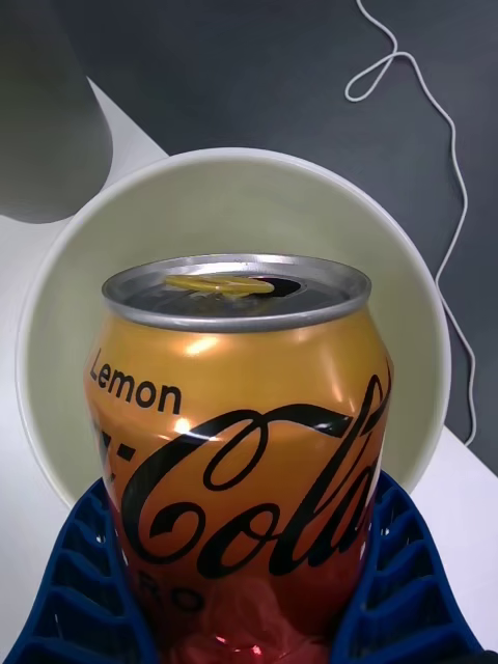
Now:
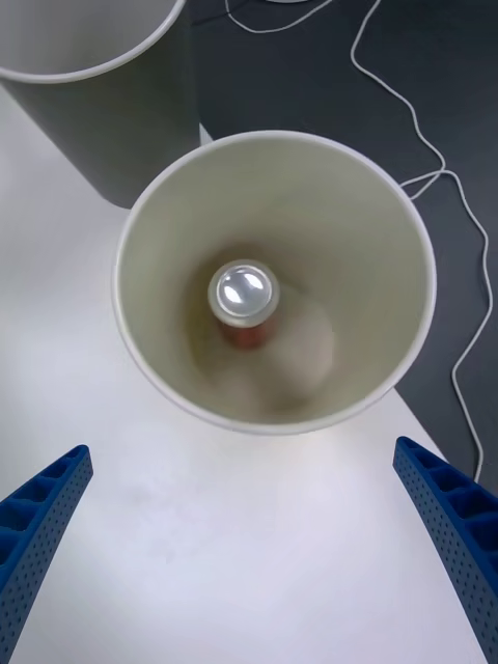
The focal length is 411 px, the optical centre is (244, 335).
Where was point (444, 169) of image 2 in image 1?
[397, 51]
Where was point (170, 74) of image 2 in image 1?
[25, 64]
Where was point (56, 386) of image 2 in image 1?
[22, 452]
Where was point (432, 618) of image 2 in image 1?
[462, 593]
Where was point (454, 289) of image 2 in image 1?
[426, 191]
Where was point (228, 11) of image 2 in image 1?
out of view
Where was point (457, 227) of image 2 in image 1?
[419, 119]
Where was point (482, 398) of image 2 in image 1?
[468, 302]
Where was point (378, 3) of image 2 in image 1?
out of view
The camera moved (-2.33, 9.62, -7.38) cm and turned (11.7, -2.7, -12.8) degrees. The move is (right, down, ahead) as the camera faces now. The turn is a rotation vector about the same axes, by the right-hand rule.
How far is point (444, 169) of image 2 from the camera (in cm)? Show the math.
Same point in image 1: (397, 51)
Lens distortion: too large to triangulate
Estimated depth ≈ 126.8 cm
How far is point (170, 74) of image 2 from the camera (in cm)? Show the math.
Same point in image 1: (25, 64)
Lens distortion: too large to triangulate
Estimated depth ≈ 36.6 cm
